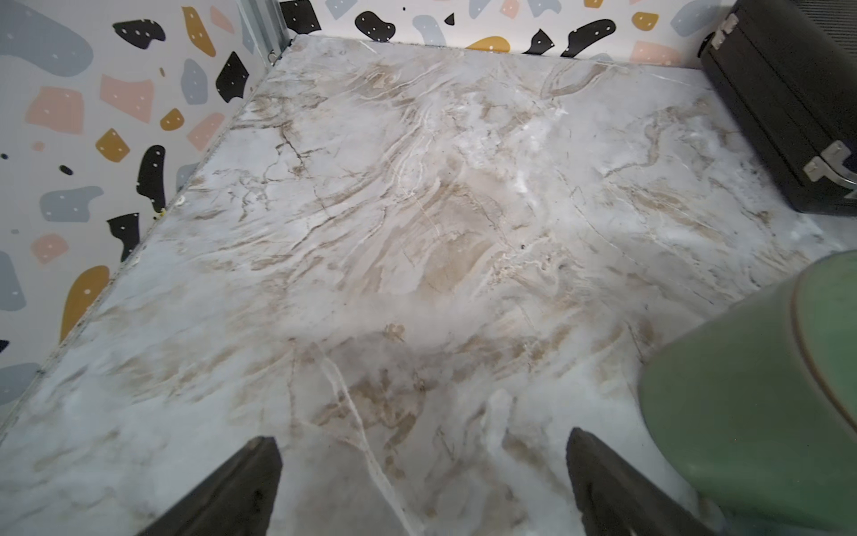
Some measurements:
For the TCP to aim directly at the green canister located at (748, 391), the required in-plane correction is 0.112 m right and 0.008 m up.
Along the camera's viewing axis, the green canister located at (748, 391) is 0.104 m out.
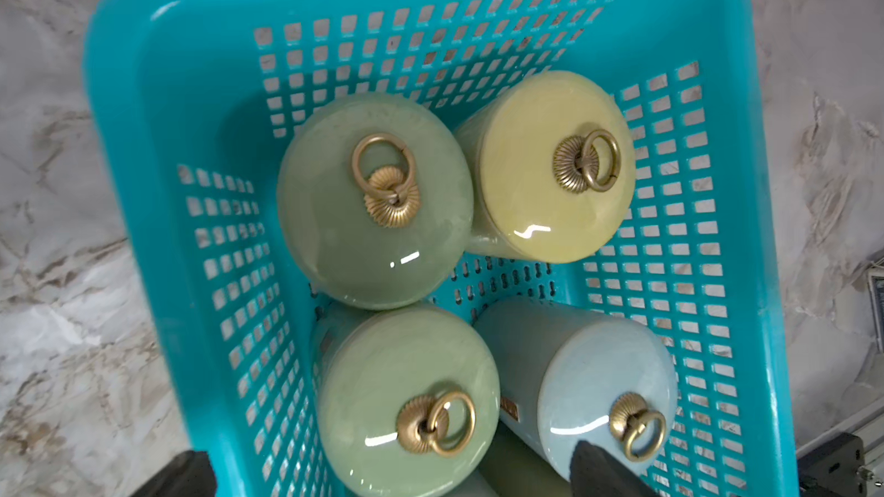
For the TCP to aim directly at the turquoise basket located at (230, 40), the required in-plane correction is 0.055 m left and 0.091 m up.
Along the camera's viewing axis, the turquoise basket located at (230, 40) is 0.126 m out.
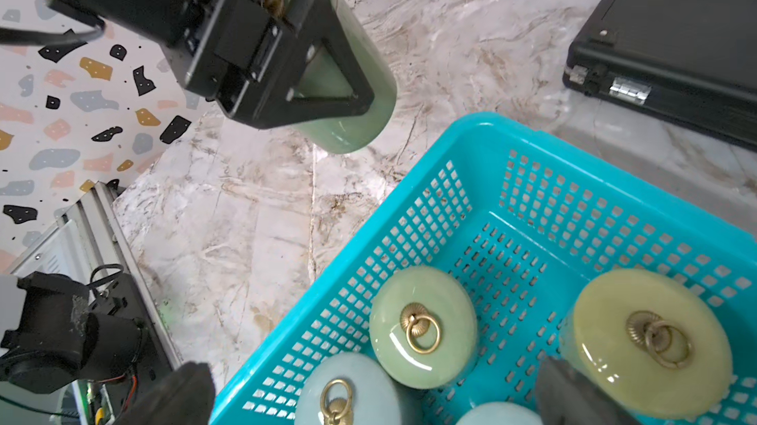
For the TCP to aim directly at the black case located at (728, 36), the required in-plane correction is 0.316 m right and 0.058 m up.
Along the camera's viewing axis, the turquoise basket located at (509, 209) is 0.344 m out.
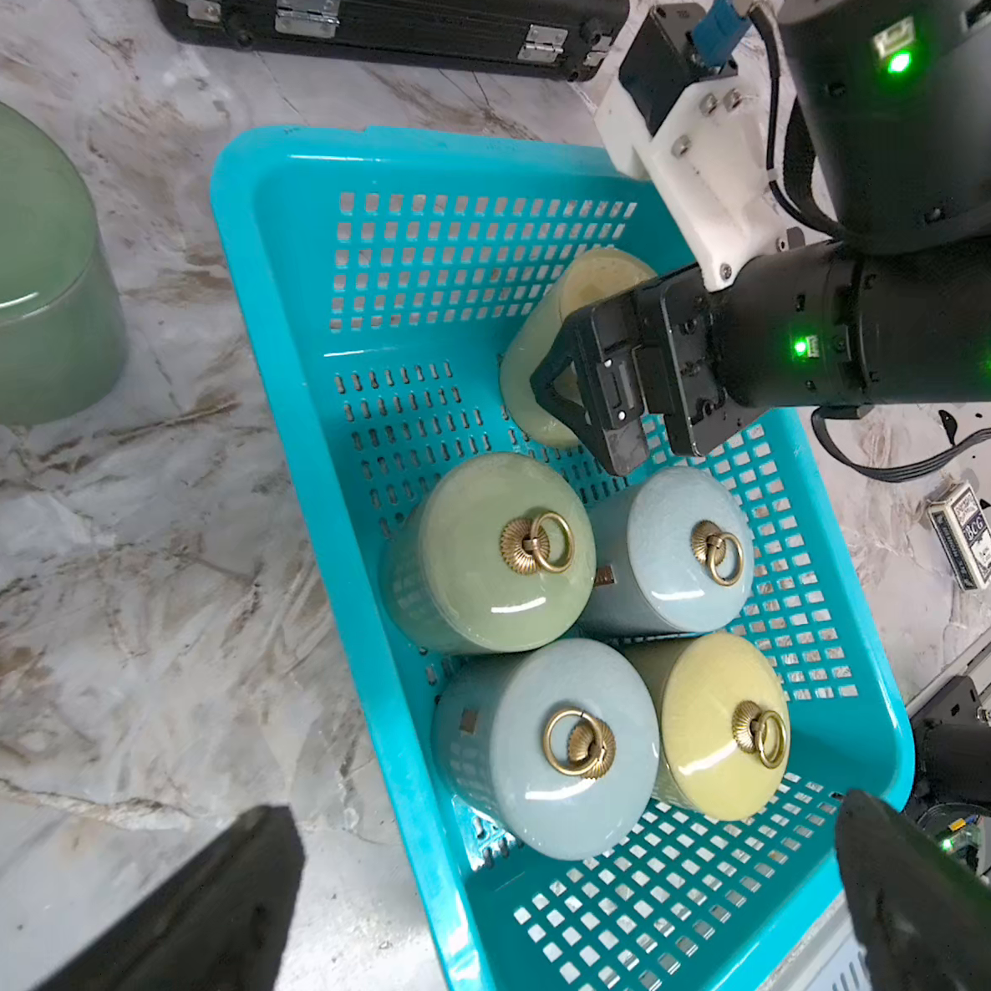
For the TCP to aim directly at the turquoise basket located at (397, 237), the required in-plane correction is 0.078 m left and 0.076 m up.
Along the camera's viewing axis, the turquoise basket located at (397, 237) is 0.254 m out.
